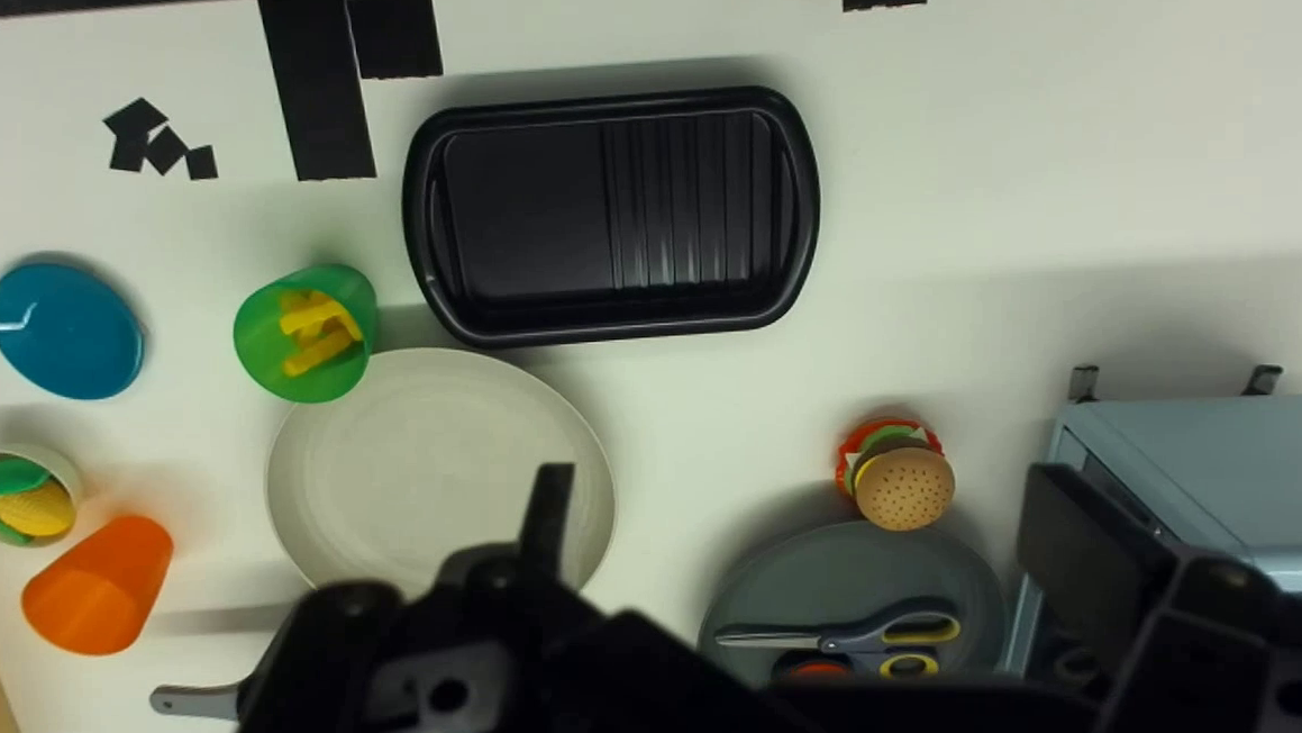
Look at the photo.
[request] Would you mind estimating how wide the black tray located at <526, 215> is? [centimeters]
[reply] 15.3cm
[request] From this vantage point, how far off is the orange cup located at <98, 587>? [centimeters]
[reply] 56.4cm
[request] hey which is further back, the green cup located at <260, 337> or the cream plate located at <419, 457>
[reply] The cream plate
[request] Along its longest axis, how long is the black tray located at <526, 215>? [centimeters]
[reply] 25.6cm
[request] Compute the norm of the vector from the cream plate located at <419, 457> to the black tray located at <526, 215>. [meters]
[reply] 0.202m
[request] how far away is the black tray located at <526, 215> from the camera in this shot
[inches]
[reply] 20.7in
